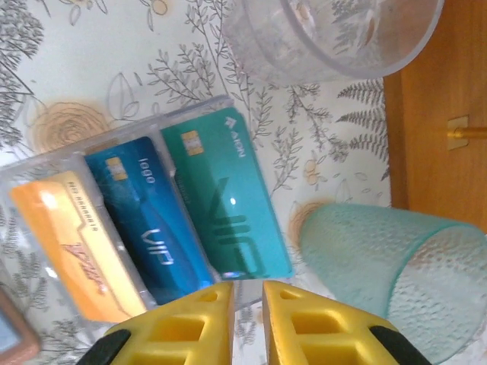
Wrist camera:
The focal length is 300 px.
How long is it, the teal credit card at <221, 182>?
85 millimeters.

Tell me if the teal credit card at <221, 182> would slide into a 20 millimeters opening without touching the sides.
No.

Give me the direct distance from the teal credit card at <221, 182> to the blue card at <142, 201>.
37 millimeters.

